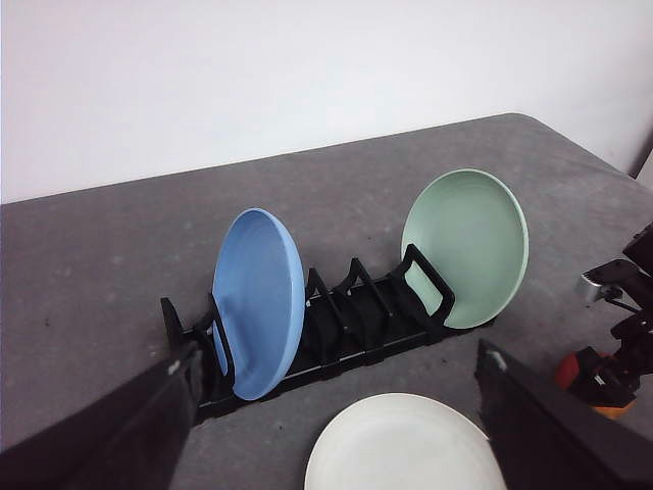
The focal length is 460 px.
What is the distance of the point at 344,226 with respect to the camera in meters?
0.76

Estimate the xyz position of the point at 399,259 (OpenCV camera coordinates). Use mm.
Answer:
(92, 24, 713)

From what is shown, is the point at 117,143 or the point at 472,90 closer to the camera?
the point at 117,143

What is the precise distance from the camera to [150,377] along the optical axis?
10.2 centimetres

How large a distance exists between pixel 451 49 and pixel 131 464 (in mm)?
985

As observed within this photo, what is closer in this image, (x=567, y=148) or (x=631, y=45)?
(x=567, y=148)

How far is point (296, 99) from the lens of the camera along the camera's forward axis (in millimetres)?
853

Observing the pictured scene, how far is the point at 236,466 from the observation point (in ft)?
1.53

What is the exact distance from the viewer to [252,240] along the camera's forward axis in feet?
1.74

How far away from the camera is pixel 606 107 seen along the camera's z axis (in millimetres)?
1265

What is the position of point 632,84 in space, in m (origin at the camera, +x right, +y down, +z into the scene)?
(0.782, -0.428, 1.244)

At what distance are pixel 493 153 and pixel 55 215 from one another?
82.0cm

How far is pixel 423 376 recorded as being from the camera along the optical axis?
56.0 cm

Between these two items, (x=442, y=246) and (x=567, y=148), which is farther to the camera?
(x=567, y=148)

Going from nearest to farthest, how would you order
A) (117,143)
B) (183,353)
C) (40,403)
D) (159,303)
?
(183,353) → (40,403) → (159,303) → (117,143)

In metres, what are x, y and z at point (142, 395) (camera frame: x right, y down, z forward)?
(-0.040, 0.030, 0.094)

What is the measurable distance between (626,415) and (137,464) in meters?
0.61

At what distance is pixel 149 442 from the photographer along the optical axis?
0.09 meters

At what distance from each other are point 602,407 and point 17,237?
2.600 ft

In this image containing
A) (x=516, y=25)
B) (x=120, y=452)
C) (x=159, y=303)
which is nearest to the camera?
(x=120, y=452)

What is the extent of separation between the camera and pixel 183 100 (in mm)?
762

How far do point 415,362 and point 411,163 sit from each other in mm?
470

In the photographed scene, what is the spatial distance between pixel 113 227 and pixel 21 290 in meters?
0.15
